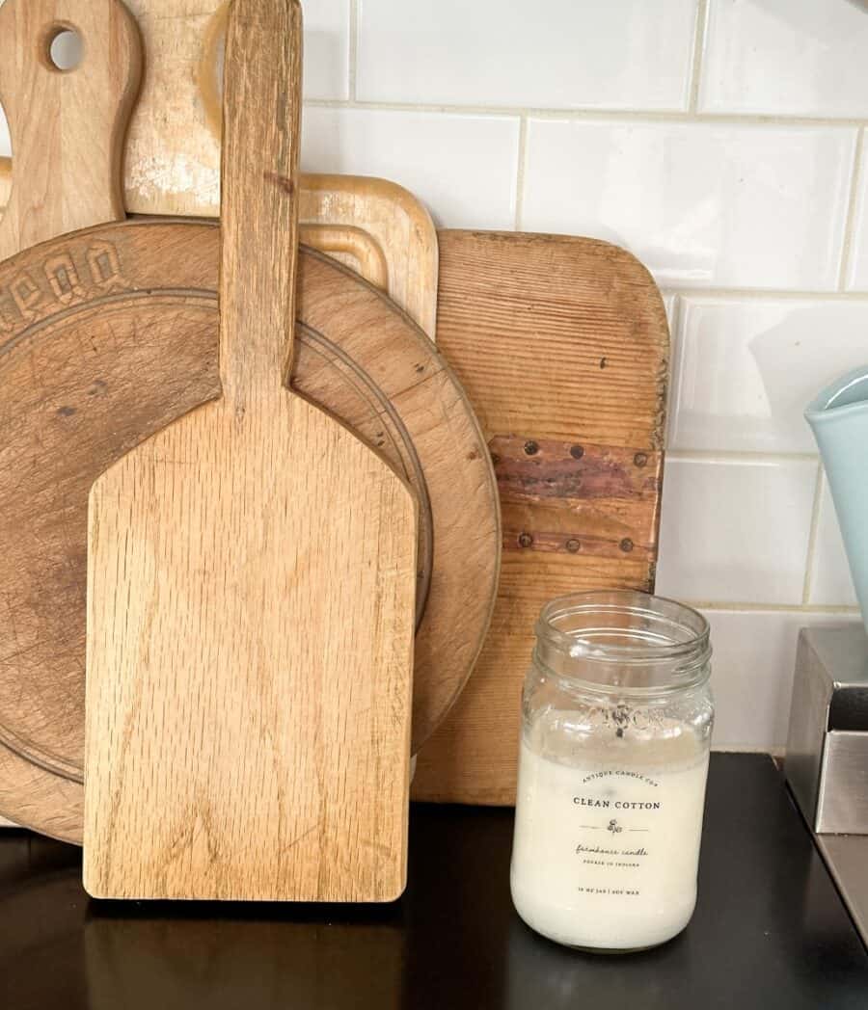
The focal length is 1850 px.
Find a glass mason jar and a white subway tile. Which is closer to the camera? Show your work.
Glass mason jar: pixel (611, 770), depth ≈ 69.4 cm
White subway tile: pixel (697, 195), depth ≈ 80.8 cm
Comparison: 69.4 < 80.8
Answer: glass mason jar
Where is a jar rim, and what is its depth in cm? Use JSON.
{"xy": [636, 634], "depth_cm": 75.5}
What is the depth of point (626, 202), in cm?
80.9
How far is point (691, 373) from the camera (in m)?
0.829
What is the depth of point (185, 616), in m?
0.719
